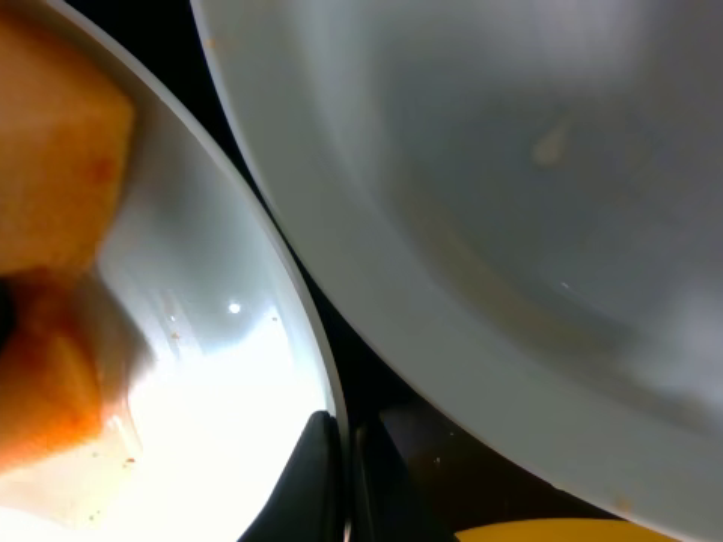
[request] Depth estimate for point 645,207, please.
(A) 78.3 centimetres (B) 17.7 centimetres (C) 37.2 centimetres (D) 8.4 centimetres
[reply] (D) 8.4 centimetres
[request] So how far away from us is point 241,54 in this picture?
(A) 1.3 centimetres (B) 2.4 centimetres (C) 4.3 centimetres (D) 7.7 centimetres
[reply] (D) 7.7 centimetres
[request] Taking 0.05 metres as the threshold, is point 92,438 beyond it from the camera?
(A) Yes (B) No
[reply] (A) Yes
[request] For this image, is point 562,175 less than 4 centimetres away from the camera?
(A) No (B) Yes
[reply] (A) No
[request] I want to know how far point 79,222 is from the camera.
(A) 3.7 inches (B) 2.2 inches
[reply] (A) 3.7 inches
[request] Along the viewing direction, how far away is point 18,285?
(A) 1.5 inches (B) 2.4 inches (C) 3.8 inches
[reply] (C) 3.8 inches
